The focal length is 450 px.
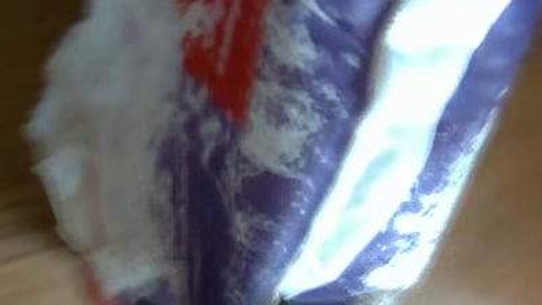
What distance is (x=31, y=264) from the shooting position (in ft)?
0.51

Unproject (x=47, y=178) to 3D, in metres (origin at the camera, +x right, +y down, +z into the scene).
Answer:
(-0.080, 0.009, 0.152)

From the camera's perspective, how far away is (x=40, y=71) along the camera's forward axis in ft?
0.47

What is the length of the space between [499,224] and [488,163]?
0.07 m

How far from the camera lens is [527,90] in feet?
1.22

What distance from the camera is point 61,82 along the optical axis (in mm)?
147

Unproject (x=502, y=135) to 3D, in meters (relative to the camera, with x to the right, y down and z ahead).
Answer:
(0.173, -0.012, 0.364)

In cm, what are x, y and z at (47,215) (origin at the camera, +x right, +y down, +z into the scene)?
(-8.2, 2.3, 15.5)

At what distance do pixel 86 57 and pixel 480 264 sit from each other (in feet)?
1.19

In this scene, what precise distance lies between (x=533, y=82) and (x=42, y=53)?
36.1 cm

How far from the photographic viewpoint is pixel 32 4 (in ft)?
0.45

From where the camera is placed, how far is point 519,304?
468 mm

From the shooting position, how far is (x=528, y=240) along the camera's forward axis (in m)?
0.45

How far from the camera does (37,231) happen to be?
154 mm

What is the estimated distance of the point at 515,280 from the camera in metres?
0.45

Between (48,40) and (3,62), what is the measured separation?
17 millimetres
